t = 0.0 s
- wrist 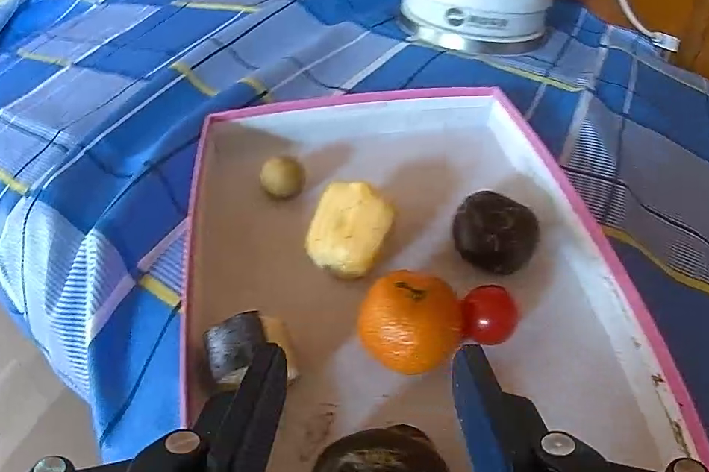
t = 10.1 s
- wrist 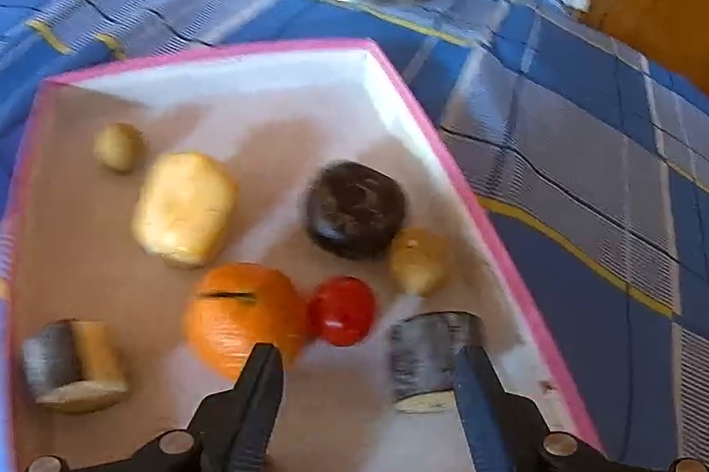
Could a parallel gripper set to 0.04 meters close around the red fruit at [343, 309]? Yes
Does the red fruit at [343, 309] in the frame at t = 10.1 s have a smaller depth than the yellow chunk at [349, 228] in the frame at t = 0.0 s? Yes
